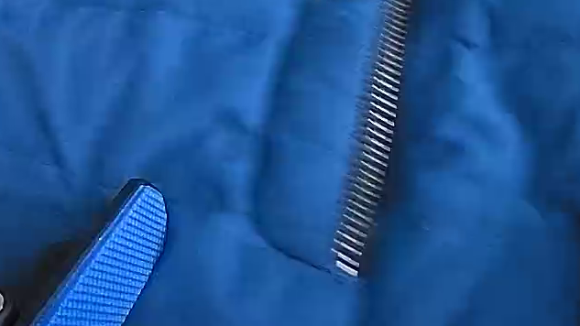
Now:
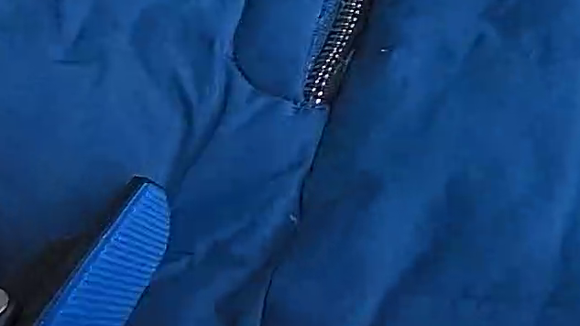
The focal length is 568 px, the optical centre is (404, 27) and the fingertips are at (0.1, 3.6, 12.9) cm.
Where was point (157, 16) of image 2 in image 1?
[160, 160]
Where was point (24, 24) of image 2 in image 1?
[11, 154]
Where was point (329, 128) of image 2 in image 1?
[366, 306]
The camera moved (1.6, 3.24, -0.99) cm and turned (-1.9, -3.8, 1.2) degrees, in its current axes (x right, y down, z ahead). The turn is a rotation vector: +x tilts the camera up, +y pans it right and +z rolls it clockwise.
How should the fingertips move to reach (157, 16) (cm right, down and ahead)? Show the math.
In image 1: (160, 160)
Lens distortion: too large to triangulate
Depth by eye ~ 14.2 cm
Right of the camera ~ -6.6 cm
Down from the camera ~ -0.3 cm
Offset = (right, down, depth) - fingertips = (-6.6, -0.3, 14.2) - (0.1, 3.6, 12.9) = (-6.7, -3.9, 1.3) cm
Is that point where the fingertips would close? no
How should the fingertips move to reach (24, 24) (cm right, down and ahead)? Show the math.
In image 1: (11, 154)
Lens distortion: too large to triangulate
Depth by eye ~ 14.2 cm
Right of the camera ~ -11.4 cm
Down from the camera ~ -0.1 cm
Offset = (right, down, depth) - fingertips = (-11.4, -0.1, 14.2) - (0.1, 3.6, 12.9) = (-11.5, -3.7, 1.3) cm
Is that point where the fingertips would close? no
